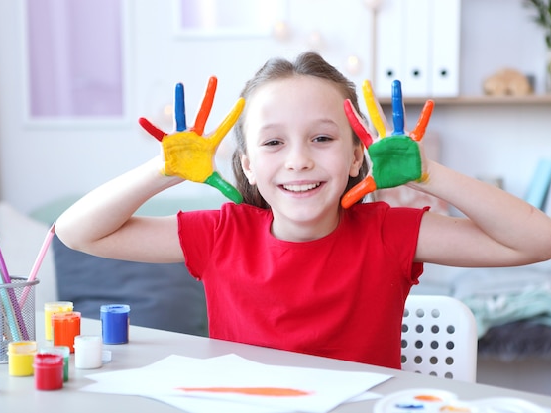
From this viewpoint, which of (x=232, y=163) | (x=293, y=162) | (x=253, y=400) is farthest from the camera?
(x=232, y=163)

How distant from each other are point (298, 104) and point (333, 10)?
1.80 m

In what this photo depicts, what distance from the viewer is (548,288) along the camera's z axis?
2.49 m

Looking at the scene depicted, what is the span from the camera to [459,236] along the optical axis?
1254 millimetres

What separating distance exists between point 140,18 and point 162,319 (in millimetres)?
1328

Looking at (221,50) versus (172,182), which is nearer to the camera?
(172,182)

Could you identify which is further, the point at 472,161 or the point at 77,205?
the point at 472,161

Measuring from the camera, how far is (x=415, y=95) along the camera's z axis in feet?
9.17

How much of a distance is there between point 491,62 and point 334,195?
1850 millimetres

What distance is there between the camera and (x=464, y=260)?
4.18 ft

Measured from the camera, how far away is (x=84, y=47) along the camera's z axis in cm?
306

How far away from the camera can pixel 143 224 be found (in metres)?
1.36

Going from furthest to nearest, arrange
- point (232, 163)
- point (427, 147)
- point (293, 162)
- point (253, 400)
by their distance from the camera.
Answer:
1. point (427, 147)
2. point (232, 163)
3. point (293, 162)
4. point (253, 400)

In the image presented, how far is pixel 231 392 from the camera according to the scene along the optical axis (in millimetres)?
850

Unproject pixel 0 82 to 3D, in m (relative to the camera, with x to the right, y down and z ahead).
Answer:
(-1.07, -0.48, 3.12)

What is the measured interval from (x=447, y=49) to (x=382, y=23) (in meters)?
0.26

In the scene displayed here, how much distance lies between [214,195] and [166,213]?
190 mm

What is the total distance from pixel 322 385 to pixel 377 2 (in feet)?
7.10

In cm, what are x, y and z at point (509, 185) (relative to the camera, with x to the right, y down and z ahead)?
(85, -8, 290)

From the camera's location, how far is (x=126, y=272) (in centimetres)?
228

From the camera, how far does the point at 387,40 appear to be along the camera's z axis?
111 inches

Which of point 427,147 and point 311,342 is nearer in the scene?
point 311,342

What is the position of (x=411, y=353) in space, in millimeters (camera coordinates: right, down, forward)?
(225, 242, 1323)
